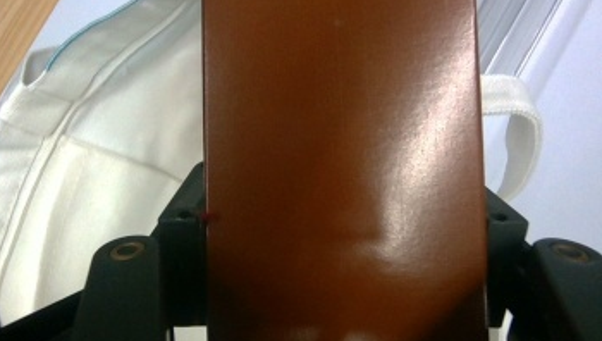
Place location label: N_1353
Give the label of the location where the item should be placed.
The item should go to the location labelled N_1353.
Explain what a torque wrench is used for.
A torque wrench is used to tighten a bolt or nut to a specific torque.
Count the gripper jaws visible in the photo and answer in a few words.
Two gripper jaws
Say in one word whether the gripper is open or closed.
Open
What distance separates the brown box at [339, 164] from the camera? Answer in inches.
3
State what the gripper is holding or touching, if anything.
The gripper is holding a shiny brown box-like object between its jaws.
